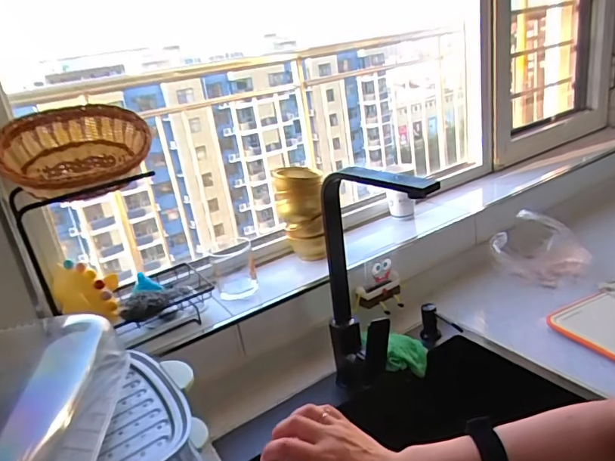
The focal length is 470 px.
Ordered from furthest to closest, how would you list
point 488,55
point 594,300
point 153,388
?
point 488,55 > point 594,300 > point 153,388

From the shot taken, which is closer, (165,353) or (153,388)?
(153,388)

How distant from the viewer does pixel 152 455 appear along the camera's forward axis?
0.45m

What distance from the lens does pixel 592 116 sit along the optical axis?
3.964 feet

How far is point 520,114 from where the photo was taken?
123.0cm

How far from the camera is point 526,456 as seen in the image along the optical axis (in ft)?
1.26

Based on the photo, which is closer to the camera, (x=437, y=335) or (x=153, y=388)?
(x=153, y=388)

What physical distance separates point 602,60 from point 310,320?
99.1cm

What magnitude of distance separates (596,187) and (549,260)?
1.099 feet

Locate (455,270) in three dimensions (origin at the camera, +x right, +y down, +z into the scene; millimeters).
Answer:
(298, 82, 951)

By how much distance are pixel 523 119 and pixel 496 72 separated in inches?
7.71

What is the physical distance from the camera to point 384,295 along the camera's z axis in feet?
2.81

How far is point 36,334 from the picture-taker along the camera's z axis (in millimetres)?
531

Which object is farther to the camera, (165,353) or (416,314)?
(416,314)

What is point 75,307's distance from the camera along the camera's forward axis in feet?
2.28

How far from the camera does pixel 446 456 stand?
1.319 feet

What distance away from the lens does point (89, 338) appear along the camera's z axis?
1.801 feet

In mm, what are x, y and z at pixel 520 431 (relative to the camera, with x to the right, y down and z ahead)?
(181, 171, 401)

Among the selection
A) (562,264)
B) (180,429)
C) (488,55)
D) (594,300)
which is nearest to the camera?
(180,429)

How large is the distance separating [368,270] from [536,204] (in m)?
0.47

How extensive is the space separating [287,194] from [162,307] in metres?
0.29

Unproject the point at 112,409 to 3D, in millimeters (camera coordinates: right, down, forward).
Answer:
(-212, 195, 511)

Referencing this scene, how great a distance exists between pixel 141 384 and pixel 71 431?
0.08 meters
